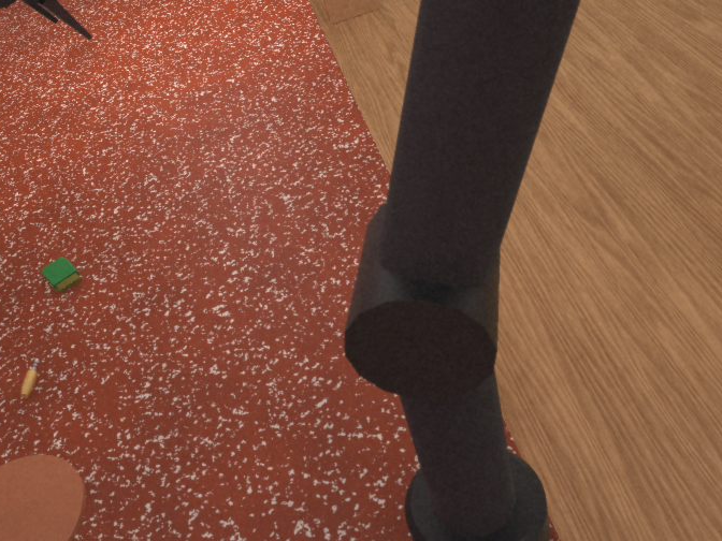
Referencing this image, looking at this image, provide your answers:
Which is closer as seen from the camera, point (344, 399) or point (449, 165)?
point (449, 165)

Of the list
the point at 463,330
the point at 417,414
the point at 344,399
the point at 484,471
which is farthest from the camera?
the point at 344,399

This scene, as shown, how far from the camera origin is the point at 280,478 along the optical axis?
467mm

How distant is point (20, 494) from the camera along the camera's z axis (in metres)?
0.50

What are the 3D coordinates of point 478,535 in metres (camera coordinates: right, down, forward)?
(0.057, 0.128, 0.375)

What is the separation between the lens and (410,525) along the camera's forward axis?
0.39 metres

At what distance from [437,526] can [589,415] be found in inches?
43.14

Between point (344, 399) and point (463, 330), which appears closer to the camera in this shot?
point (463, 330)

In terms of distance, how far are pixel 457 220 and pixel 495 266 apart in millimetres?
56

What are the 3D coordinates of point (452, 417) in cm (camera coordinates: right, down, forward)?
(3.7, 5.9, 31.2)

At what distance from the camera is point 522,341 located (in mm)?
1565

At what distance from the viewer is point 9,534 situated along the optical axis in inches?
18.69

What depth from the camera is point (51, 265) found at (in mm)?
675

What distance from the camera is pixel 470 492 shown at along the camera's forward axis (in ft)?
1.15

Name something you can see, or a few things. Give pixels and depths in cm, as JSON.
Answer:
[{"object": "plug", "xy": [29, 380], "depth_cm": 57.0}]

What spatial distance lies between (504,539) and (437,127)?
23.3 cm

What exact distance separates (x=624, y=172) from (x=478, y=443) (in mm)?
1689

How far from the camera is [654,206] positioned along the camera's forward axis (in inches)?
69.71
